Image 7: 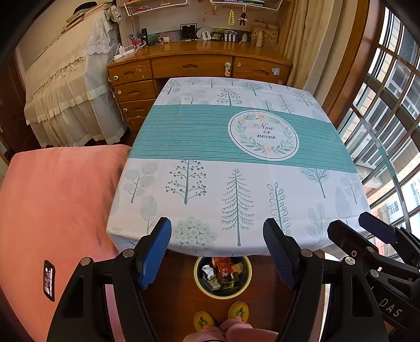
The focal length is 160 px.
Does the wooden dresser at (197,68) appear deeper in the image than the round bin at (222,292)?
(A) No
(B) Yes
B
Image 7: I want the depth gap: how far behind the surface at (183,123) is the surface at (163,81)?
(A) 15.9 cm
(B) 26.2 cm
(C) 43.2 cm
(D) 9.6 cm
C
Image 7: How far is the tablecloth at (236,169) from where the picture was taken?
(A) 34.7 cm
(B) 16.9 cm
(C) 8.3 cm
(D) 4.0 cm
A
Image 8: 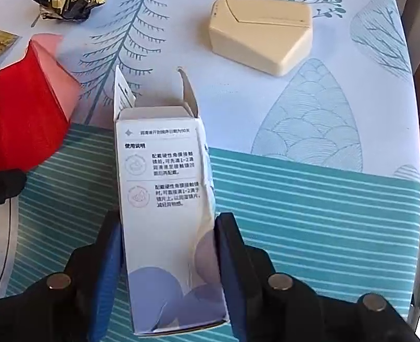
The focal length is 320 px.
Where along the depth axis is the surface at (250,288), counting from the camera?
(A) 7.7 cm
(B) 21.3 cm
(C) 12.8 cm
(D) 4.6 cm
A
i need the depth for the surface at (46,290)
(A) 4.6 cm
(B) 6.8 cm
B
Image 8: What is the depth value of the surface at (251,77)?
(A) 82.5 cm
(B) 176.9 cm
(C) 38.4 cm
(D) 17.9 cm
D
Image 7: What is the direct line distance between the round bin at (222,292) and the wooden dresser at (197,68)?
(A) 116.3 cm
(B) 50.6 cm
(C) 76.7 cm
A
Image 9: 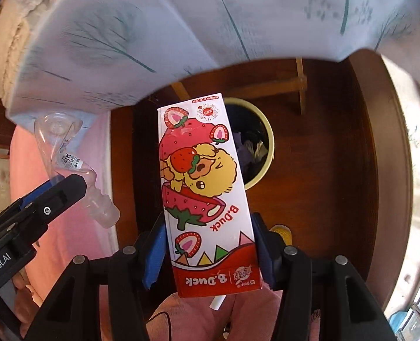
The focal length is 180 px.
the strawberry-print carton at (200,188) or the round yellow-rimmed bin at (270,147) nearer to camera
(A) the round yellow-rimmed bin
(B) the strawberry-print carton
B
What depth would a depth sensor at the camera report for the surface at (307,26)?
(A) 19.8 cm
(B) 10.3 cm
B
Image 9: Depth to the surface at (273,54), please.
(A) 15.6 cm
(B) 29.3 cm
A
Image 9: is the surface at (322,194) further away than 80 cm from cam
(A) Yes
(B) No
B
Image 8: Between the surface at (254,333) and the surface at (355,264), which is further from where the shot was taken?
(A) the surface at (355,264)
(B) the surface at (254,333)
A
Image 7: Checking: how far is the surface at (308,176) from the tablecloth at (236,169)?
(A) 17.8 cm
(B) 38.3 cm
A
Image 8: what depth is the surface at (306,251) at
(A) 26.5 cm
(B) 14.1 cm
B
